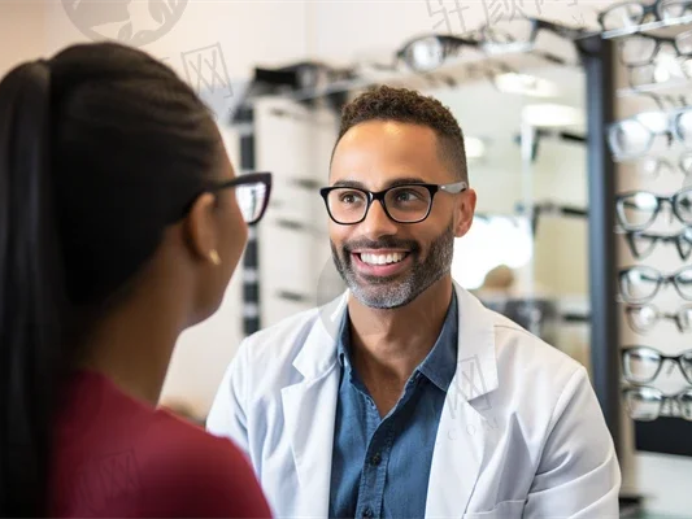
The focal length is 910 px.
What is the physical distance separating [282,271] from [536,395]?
97 centimetres

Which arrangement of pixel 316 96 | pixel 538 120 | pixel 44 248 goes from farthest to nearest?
pixel 316 96 → pixel 538 120 → pixel 44 248

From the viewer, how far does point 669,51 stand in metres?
1.08

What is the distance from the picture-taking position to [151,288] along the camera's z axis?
0.43 m

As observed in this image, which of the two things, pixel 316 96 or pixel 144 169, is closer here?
pixel 144 169

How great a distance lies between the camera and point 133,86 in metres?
0.42

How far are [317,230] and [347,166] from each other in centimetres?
86

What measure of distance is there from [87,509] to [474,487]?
506 millimetres

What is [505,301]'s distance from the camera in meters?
1.35

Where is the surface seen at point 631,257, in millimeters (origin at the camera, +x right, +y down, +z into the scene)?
(367, -3, 1176)

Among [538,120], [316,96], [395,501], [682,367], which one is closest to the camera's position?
[395,501]

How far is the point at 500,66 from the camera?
135cm

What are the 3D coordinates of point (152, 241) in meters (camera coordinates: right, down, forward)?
(-0.09, -0.01, 0.42)

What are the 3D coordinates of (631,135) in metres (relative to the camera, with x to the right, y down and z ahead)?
(0.36, -0.16, 1.17)

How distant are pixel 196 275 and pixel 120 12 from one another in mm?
581

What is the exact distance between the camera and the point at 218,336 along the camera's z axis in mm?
1520

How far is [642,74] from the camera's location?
3.77 feet

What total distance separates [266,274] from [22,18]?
765 millimetres

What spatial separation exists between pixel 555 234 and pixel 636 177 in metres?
0.20

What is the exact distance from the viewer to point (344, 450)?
90 cm

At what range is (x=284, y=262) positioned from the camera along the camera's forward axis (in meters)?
1.77

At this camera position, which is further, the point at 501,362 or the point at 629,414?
the point at 629,414
